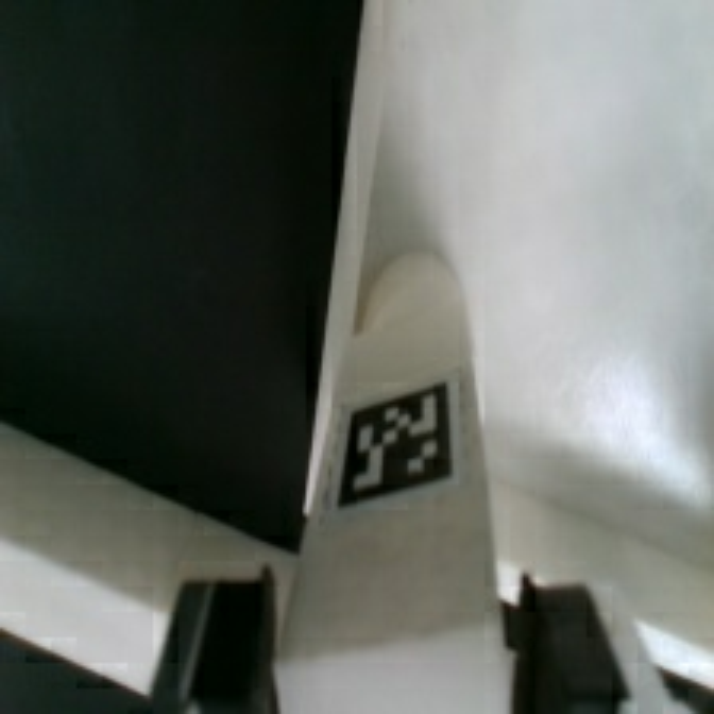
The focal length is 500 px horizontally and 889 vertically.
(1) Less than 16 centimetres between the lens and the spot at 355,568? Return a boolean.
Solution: True
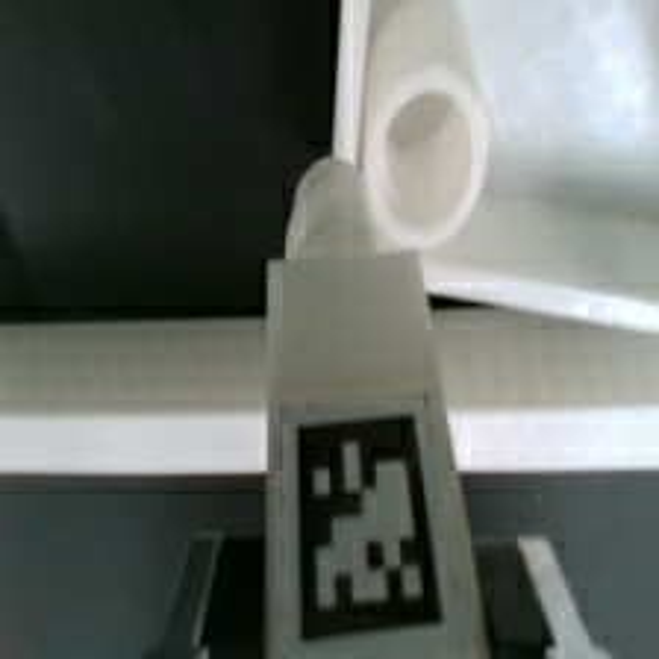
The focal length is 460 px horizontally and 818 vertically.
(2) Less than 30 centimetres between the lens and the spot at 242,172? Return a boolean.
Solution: True
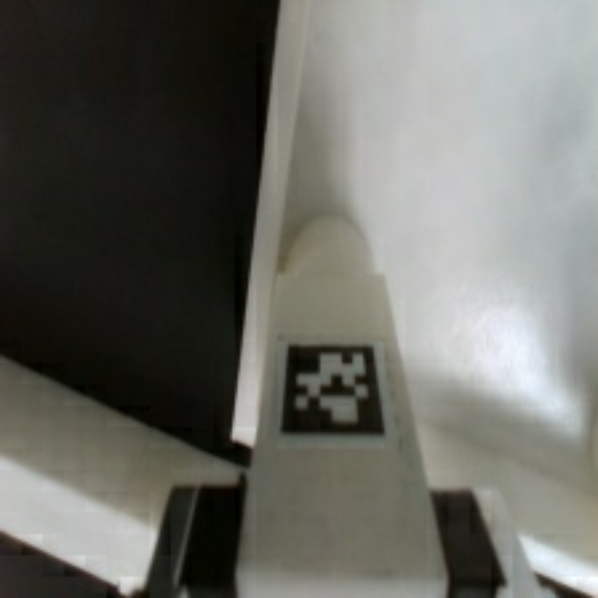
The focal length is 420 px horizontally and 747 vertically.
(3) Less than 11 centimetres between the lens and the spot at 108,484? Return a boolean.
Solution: False
